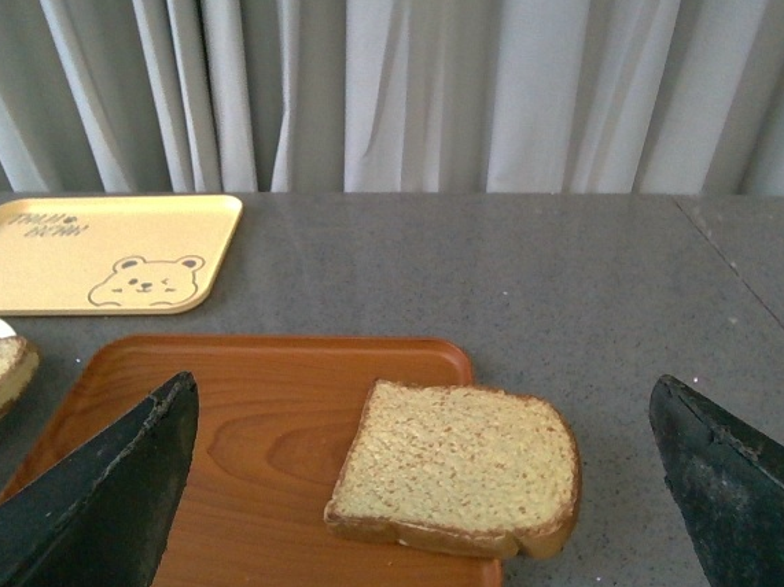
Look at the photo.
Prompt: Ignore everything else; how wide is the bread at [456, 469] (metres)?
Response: 0.14 metres

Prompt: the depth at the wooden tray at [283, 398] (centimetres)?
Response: 42 centimetres

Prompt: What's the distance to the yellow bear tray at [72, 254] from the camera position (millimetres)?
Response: 595 millimetres

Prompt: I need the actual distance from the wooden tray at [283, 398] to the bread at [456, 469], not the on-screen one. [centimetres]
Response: 15 centimetres

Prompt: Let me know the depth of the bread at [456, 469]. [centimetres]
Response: 33 centimetres

